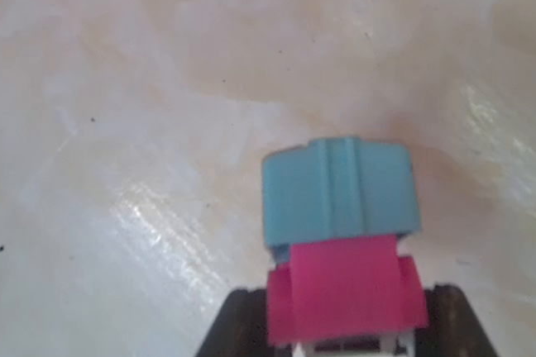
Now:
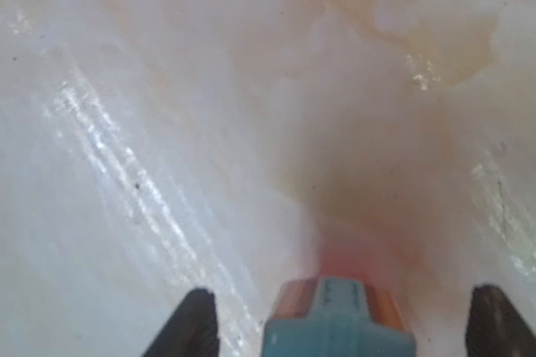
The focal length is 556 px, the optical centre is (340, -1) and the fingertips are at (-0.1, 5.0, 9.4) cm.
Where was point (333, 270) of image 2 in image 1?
[253, 144]
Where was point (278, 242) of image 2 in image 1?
[207, 133]
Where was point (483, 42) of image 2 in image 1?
out of view
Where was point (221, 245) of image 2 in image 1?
[164, 149]
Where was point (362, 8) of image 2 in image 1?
out of view
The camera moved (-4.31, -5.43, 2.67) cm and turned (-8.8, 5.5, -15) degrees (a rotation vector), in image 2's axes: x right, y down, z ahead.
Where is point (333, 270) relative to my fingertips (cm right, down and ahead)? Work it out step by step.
Match in image 1: (253, 144)
Lens distortion: small
With the camera's turn undone = (253, 144) rotated by (8.8, -5.5, 15) degrees = (177, 25)
Shift in y = 25 - 270 = -245 px
Pixels from centre = 25 - (-1) = 26 px
Depth = (focal length · move down - pixels from centre · move ahead) / shift = (556 · (-5.43) - 26 · 2.67) / (-245) = (-3019.08 - 69.42) / (-245) = -3088.5 / (-245) = 12.6 cm
Right of the camera ≈ -0.2 cm
Down from the camera ≈ 5.8 cm
From the fingertips = (right, down, depth) - fingertips = (-0.2, 5.8, 12.6) - (-0.1, 5.0, 9.4) = (-0.1, 0.8, 3.2) cm
Between the fingers? no
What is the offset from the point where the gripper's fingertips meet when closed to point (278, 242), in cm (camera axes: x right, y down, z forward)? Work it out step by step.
Match in image 1: (207, 133)
Lens distortion: small
With the camera's turn undone = (207, 133) rotated by (8.8, -5.5, 15) degrees = (133, 3)
Shift in y = 3 - 242 = -239 px
Pixels from centre = 3 - (-1) = 4 px
Depth = (focal length · move down - pixels from centre · move ahead) / shift = (556 · (-5.43) - 4 · 2.67) / (-239) = (-3019.08 - 10.68) / (-239) = -3029.76 / (-239) = 12.7 cm
Right of the camera ≈ -1.4 cm
Down from the camera ≈ 5.2 cm
From the fingertips = (right, down, depth) - fingertips = (-1.4, 5.2, 12.7) - (-0.1, 5.0, 9.4) = (-1.3, 0.2, 3.3) cm
Between the fingers? no
